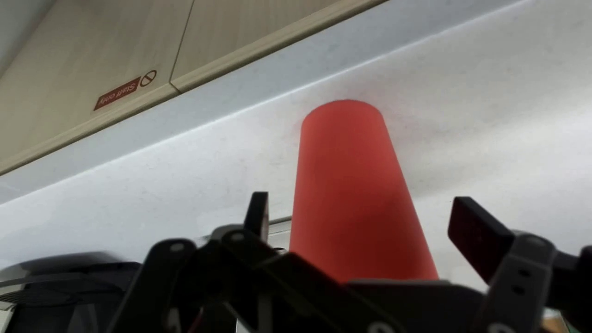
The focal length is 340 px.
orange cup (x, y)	(355, 189)
